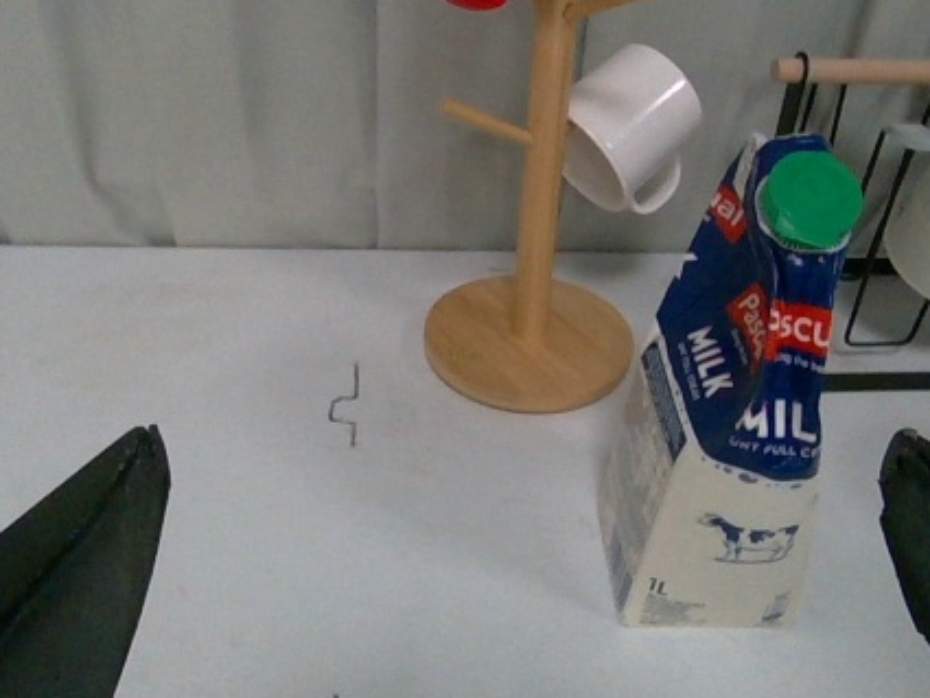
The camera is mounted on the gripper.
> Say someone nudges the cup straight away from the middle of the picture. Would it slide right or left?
right
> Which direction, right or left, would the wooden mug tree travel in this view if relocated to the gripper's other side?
left
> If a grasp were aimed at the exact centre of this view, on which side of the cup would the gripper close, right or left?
left
